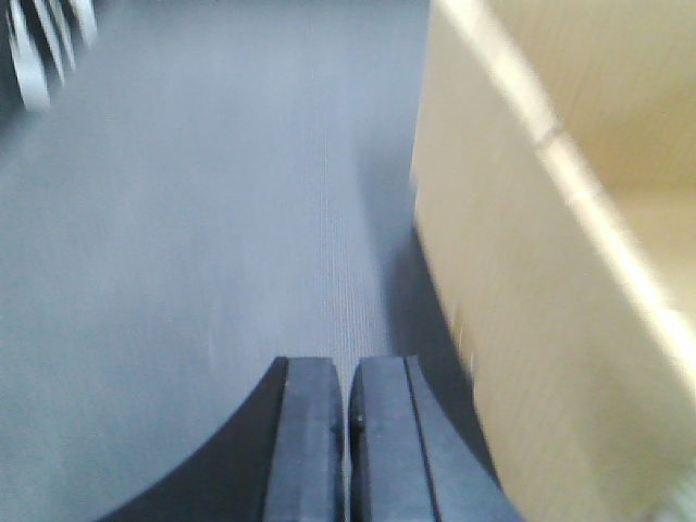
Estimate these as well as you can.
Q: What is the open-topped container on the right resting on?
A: It is resting on a flat, blue-grey surface.
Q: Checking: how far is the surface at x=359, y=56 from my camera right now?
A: 68.1 cm
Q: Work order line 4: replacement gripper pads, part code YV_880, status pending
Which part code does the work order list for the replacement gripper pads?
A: YV_880
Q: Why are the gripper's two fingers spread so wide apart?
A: They aren't spread wide; the two fingers are nearly touching, with only a thin gap between them.
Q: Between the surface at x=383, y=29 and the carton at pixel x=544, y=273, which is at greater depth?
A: the surface at x=383, y=29
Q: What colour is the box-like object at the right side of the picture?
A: It is a pale tan or beige colour.
